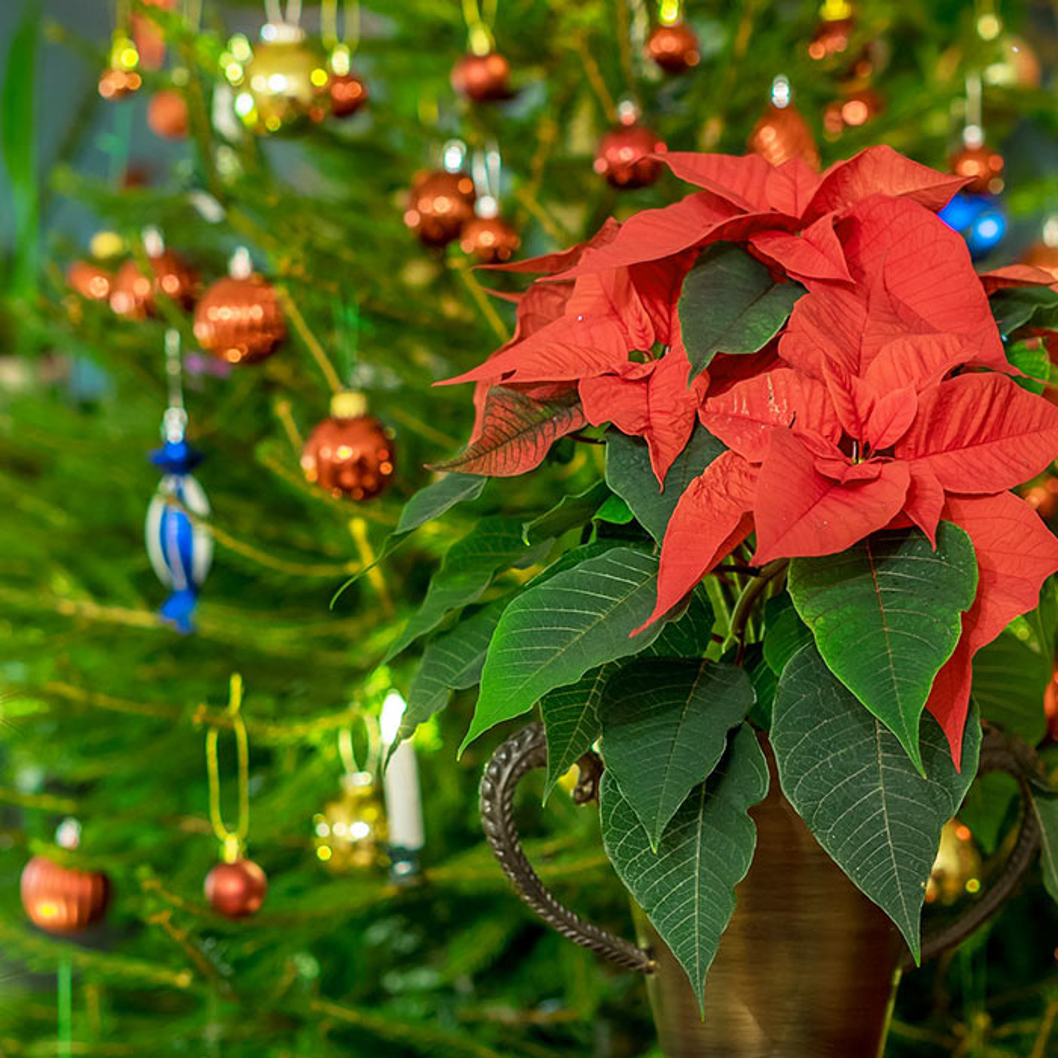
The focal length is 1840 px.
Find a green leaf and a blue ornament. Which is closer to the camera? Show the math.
Green leaf: at (868, 786), depth ≈ 66.5 cm
Blue ornament: at (179, 532), depth ≈ 109.5 cm
Depths: 66.5 < 109.5
Closer: green leaf
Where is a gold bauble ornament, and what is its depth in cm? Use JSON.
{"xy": [280, 79], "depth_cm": 107.2}
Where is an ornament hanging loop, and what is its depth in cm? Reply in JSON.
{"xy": [213, 774], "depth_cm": 106.8}
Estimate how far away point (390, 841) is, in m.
1.043
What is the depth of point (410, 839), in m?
1.036
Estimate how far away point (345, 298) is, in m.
1.096
